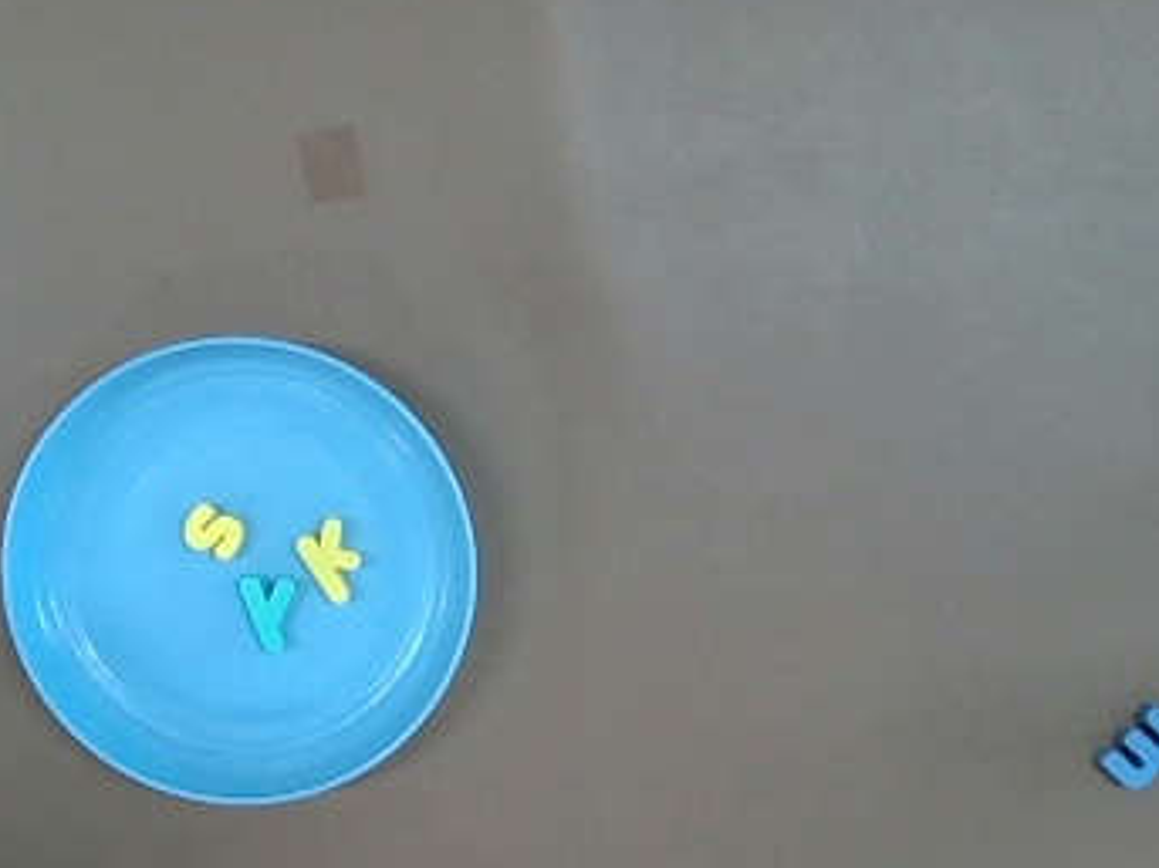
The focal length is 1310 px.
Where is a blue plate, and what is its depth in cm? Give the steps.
Pixel: (187, 646)
Edges: (72, 403), (407, 737)
Apparent size = sqrt((407 - 72)^2 + (737 - 403)^2) = 473 px
Actual size: about 19.8 cm
Depth = focal length * actual size / apparent size = 1310 * 19.8 / 473 = 54.8 cm
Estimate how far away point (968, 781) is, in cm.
58.7
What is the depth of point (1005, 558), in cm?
57.4
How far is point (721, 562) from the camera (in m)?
0.573
